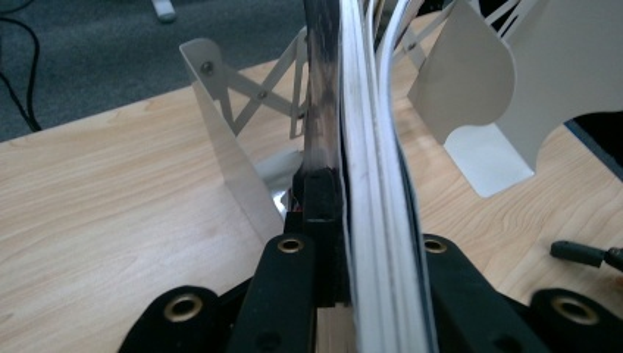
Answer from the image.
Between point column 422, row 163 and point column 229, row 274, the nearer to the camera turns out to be point column 229, row 274.
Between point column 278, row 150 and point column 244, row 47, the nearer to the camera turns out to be point column 278, row 150.
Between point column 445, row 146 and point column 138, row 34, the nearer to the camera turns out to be point column 445, row 146.
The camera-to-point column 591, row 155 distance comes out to 39.4 centimetres.
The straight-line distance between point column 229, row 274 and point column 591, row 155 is 45.1 centimetres.
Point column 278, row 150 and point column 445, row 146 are 19.9 centimetres apart.
